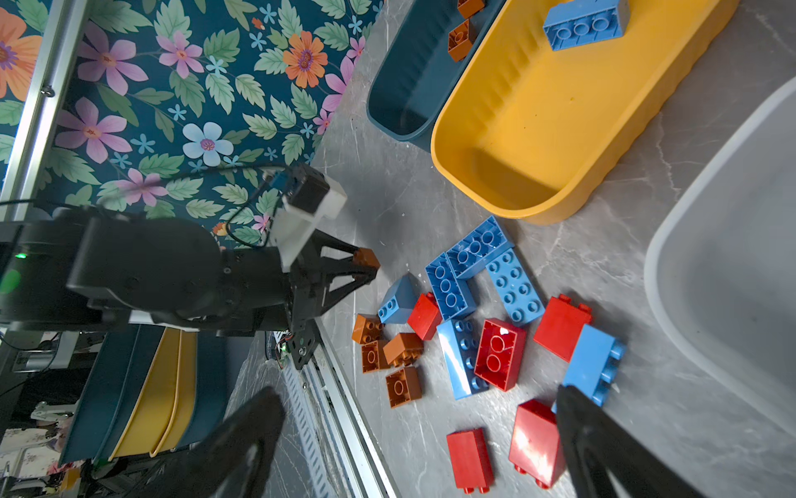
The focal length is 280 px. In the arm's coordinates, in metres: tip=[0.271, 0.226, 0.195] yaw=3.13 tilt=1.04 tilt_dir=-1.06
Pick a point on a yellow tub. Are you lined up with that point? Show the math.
Yellow tub: at (543, 116)
Going straight down, the gripper lands at: (561, 381)
Gap right in the image ≈ 0.027 m (as if seen from straight overhead; perspective puts the point's pixel left of the landing spot)
Gap up in the image ≈ 0.228 m
Image right, in the arm's axes = (cos(yaw), sin(yaw)) = (cos(3.13), sin(3.13)) = (-1.000, 0.012)
Image up, in the arm's axes = (-sin(yaw), cos(yaw)) = (-0.012, -1.000)
Move = gap right × image right + gap up × image up = 0.027 × (-1.000, 0.012) + 0.228 × (-0.012, -1.000) = (-0.030, -0.228) m
Goal = tip + move = (0.271, 0.226) + (-0.030, -0.228) = (0.241, -0.002) m
Length of the move = √((-0.030)² + (-0.228)²) = 0.230 m
Lined up (within 0.02 m)? 0.230 ≥ 0.02, so no
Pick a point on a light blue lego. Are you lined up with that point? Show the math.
Light blue lego: at (520, 299)
Going straight down, the gripper lands at: (561, 381)
Gap right in the image ≈ -0.019 m
Gap up in the image ≈ 0.062 m
Image right, in the arm's axes = (cos(yaw), sin(yaw)) = (cos(3.13), sin(3.13)) = (-1.000, 0.012)
Image up, in the arm's axes = (-sin(yaw), cos(yaw)) = (-0.012, -1.000)
Move = gap right × image right + gap up × image up = -0.019 × (-1.000, 0.012) + 0.062 × (-0.012, -1.000) = (0.018, -0.062) m
Goal = tip + move = (0.271, 0.226) + (0.018, -0.062) = (0.289, 0.164) m
Length of the move = √(0.018² + (-0.062)²) = 0.065 m
Lined up (within 0.02 m)? 0.065 ≥ 0.02, so no
